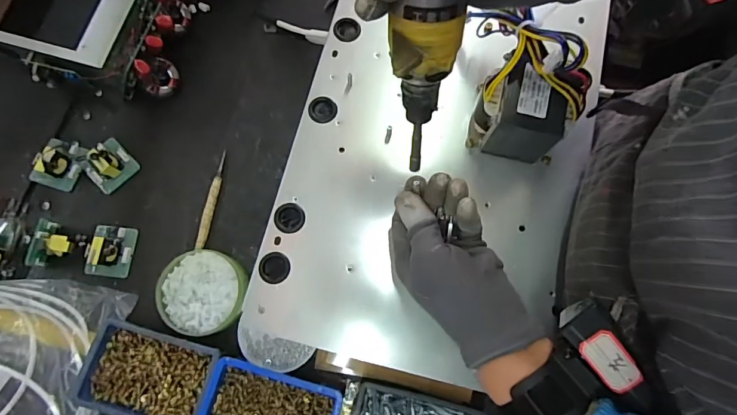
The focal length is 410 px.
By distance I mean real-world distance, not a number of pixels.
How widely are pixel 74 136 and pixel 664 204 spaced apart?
68.4 cm

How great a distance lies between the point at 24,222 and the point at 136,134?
181 millimetres

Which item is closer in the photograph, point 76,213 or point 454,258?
point 454,258

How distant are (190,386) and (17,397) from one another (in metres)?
0.205

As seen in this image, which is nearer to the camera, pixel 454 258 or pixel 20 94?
pixel 454 258

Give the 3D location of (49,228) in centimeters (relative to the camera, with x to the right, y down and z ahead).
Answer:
(-39.4, 2.5, 50.7)

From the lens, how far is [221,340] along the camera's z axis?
0.503 m

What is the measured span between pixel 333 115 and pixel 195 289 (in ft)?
0.905

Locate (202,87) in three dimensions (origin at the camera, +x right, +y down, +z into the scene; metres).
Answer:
(-0.243, -0.175, 0.600)

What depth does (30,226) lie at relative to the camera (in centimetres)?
54.0

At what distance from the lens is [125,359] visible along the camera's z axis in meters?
0.470

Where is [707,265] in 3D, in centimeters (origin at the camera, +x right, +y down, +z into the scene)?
(16.5, 2.8, 20.0)

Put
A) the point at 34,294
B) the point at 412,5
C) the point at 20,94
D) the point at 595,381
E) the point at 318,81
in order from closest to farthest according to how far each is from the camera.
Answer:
the point at 412,5, the point at 595,381, the point at 318,81, the point at 34,294, the point at 20,94

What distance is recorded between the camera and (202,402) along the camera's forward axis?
1.497ft

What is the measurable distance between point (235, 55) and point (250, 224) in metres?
0.263

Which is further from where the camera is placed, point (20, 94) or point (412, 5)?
point (20, 94)

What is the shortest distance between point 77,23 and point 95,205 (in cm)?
30.4

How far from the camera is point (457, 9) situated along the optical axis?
20.8cm

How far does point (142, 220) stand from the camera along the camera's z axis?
1.813 ft

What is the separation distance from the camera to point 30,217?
544mm

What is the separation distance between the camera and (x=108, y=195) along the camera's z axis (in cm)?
55.7

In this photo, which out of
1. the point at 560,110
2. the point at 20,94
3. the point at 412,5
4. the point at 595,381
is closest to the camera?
the point at 412,5

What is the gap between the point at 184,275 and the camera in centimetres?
50.3
